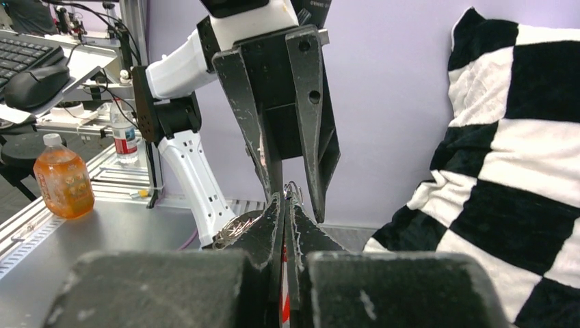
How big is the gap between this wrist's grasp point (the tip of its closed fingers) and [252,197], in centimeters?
71.0

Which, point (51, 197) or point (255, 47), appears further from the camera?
point (51, 197)

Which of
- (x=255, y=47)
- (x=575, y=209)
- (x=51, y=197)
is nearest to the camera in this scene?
(x=255, y=47)

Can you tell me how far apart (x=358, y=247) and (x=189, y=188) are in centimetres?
43.8

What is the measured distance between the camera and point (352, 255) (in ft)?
0.110

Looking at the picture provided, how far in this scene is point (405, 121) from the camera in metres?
0.733

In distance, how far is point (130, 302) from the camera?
0.030m

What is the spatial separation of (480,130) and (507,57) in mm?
146

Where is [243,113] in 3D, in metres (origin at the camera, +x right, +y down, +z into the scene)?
(-0.031, -0.035, 0.202)

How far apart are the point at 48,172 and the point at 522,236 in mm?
953

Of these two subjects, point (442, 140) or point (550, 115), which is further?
point (442, 140)

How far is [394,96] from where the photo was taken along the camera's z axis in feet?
2.317

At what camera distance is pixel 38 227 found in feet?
2.213

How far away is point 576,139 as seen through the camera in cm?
50.8

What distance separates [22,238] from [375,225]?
0.854 m

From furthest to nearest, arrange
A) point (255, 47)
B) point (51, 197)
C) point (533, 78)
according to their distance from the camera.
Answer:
point (51, 197) → point (533, 78) → point (255, 47)

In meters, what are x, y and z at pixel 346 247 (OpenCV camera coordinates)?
(0.141, 0.199, 0.718)

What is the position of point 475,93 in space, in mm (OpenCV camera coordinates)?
(395, -152, 621)

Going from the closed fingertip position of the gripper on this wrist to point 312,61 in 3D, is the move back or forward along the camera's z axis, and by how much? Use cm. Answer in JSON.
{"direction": "forward", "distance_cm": 4.1}

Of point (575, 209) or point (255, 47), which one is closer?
point (255, 47)

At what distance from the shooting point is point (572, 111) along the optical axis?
512 mm

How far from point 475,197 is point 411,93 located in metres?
0.276

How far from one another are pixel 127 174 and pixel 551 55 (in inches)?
41.99

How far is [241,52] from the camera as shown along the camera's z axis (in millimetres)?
200

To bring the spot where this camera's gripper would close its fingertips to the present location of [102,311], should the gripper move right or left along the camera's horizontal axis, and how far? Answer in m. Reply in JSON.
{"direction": "left", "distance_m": 0.017}

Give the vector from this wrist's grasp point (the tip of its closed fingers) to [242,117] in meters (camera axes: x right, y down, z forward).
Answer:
(-0.030, -0.049, 0.053)

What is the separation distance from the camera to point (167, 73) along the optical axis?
433 millimetres
